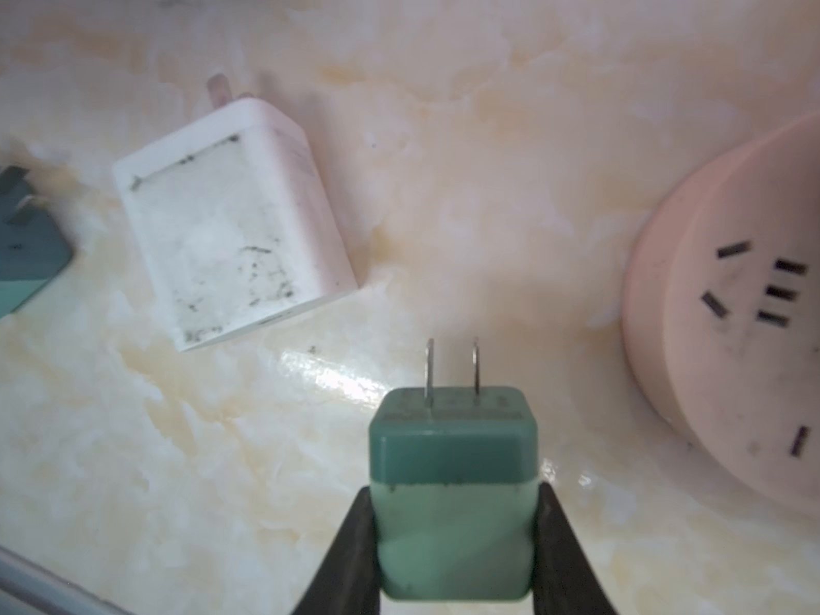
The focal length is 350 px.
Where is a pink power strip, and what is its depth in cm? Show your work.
Position in the image: (753, 385)
Edge pixels: (785, 127), (785, 504)
Span in the image = 504 - 127 = 377 px
True span ~ 9.1 cm
Distance from the camera = focal length * true span / span in the image = 350 * 9.1 / 377 = 8.4 cm
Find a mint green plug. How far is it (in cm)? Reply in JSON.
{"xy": [451, 466], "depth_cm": 7.5}
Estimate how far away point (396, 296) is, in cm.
12.8
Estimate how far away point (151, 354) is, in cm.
14.2
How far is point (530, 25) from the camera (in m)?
0.114
